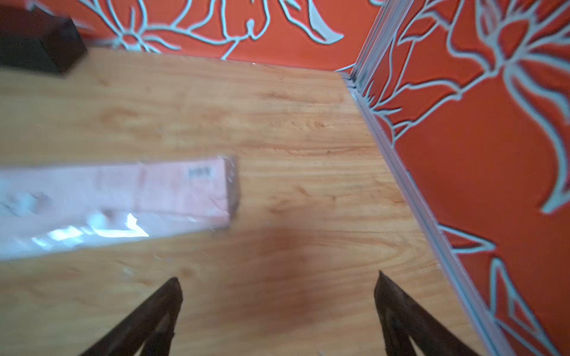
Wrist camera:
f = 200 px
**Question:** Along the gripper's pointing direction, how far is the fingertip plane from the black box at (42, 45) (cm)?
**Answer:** 21.8 cm forward.

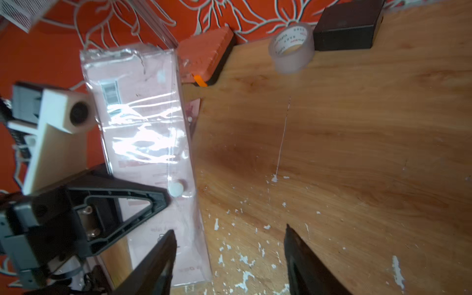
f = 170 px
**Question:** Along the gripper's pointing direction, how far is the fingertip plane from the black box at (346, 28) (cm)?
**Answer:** 30.1 cm forward.

